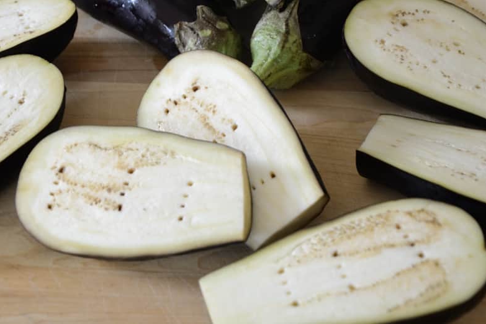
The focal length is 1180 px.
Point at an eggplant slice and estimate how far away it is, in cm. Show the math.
Position in the image: (131, 193)
Endpoints: (17, 189), (247, 198)
Span in pixels = sqrt((247 - 17)**2 + (198 - 189)**2) = 230 px
True span ~ 14.1 cm
Depth = focal length * true span / span in pixels = 1180 * 14.1 / 230 = 72.3 cm
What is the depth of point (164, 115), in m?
0.776
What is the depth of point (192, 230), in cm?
69.9
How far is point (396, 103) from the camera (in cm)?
82.3
